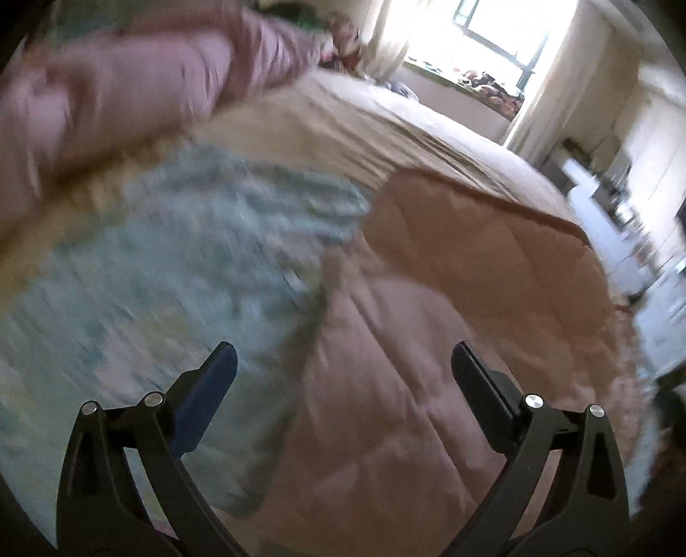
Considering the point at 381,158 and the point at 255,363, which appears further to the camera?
the point at 381,158

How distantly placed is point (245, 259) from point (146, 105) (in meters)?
0.326

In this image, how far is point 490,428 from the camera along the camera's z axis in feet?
0.226

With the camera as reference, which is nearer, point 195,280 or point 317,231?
point 195,280

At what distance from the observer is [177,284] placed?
21.5 centimetres

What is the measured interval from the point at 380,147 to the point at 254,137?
0.888ft

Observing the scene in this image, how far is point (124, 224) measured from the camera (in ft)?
0.745

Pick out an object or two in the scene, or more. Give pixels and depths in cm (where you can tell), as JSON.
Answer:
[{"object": "pink quilted jacket", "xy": [429, 343]}, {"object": "pale green cartoon-print blanket", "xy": [172, 266], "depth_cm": 22.4}]

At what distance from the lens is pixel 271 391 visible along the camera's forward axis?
0.600 feet

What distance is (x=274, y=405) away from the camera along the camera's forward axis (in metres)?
0.176

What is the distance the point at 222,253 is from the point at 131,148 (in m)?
0.322

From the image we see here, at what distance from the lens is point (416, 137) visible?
67.4 centimetres

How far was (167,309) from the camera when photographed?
197 mm

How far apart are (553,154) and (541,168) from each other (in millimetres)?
227

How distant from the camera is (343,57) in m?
1.391

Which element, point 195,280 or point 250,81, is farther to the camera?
point 250,81

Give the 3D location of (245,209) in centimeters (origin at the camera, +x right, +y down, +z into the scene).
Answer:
(-11.8, -7.8, 30.1)

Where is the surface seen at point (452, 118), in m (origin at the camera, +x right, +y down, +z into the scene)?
(1.046, -1.486, 2.056)
